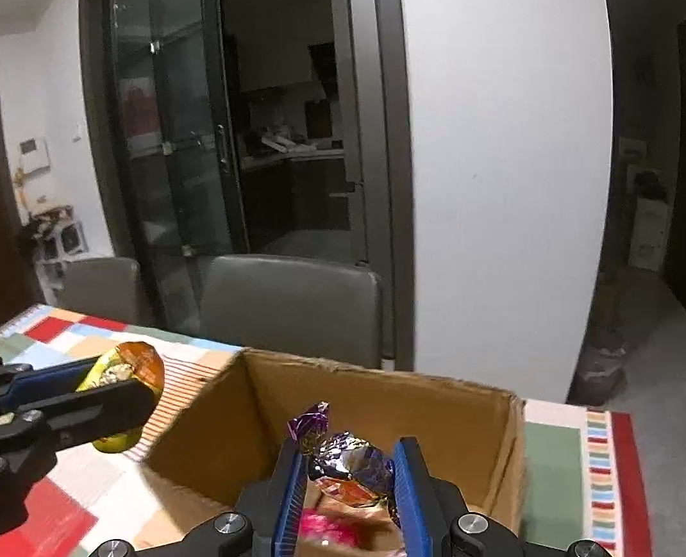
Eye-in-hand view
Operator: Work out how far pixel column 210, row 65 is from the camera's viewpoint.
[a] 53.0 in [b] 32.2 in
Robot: a
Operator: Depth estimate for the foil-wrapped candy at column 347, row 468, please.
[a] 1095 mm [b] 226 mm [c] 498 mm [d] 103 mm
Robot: d
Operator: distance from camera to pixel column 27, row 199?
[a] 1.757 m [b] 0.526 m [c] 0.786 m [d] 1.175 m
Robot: a
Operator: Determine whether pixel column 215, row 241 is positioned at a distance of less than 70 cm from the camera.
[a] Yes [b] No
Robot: b
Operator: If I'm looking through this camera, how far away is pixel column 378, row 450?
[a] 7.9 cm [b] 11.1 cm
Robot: b
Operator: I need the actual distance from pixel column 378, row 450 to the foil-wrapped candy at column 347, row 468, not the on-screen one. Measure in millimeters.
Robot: 12 mm
